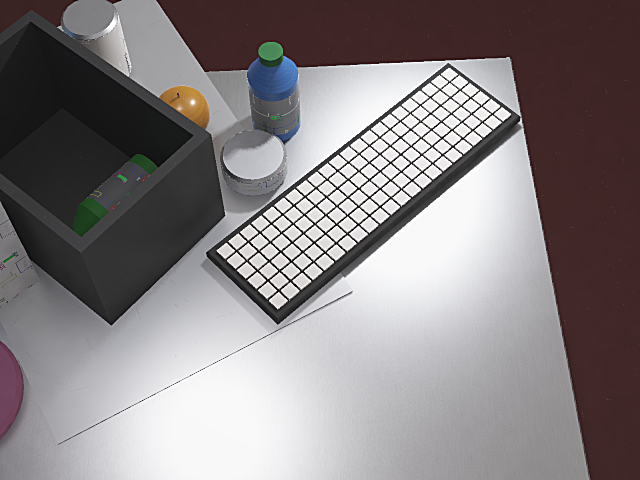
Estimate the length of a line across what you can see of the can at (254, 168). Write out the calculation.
True size: about 8.7 cm
Edges: (249, 130), (258, 194)
Apparent size = sqrt((258 - 249)^2 + (194 - 130)^2) = 65 px
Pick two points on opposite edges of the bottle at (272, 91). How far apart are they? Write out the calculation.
True size: about 6.2 cm
Edges: (249, 92), (298, 90)
Apparent size = sqrt((298 - 249)^2 + (92 - 90)^2) = 49 px
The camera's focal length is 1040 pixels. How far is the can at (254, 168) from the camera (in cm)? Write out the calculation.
Distance from the camera = focal length * true size / apparent size = 1040 * 8.7 / 65 = 139.2 cm
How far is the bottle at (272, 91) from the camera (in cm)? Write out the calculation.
Distance from the camera = focal length * true size / apparent size = 1040 * 6.2 / 49 = 131.6 cm
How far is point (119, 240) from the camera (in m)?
1.13
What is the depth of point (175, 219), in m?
1.21
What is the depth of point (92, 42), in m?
1.33
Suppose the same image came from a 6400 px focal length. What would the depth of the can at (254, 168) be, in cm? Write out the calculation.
Distance from the camera = focal length * true size / apparent size = 6400 * 8.7 / 65 = 856.6 cm
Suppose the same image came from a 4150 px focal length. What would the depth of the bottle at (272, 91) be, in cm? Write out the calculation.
Distance from the camera = focal length * true size / apparent size = 4150 * 6.2 / 49 = 525.1 cm
